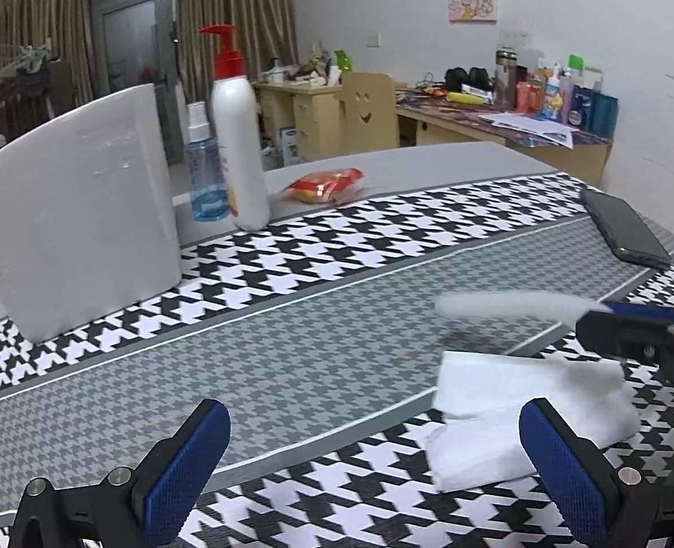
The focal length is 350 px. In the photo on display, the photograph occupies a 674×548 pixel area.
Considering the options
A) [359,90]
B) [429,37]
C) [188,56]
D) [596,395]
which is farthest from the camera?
[188,56]

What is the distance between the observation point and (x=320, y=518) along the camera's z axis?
120 mm

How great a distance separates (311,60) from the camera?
2464 millimetres

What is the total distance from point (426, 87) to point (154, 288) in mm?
1339

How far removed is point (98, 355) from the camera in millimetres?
207

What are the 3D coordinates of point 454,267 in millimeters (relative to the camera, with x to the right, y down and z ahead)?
(90, -6, 259)

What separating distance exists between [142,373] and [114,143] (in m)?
0.15

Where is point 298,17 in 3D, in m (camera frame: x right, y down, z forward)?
(-0.460, -2.577, 2.816)

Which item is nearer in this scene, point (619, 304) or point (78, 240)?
point (619, 304)

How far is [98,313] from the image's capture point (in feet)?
0.78

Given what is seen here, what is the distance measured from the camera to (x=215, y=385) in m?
0.18

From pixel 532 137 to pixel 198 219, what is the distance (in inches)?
27.27

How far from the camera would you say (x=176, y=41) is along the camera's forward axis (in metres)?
2.72

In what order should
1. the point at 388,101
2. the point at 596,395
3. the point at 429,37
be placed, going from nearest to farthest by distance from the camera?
1. the point at 596,395
2. the point at 388,101
3. the point at 429,37

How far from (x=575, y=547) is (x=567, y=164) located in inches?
36.67

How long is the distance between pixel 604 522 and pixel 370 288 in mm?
208

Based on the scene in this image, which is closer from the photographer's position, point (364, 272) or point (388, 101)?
point (364, 272)

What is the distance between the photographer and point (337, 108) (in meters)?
1.67

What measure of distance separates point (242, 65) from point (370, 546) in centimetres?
34.4

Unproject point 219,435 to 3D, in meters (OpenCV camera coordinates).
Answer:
(-0.038, 0.050, 0.098)

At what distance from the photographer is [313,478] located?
13.7 centimetres

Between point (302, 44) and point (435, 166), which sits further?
point (302, 44)

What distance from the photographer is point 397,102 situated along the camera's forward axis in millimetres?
986
